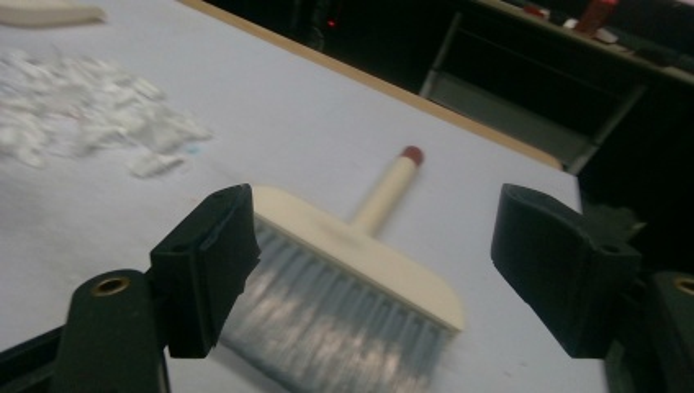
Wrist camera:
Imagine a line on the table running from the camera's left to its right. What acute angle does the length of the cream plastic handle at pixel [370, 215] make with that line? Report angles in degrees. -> 64 deg
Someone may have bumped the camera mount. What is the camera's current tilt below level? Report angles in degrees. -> 38 deg
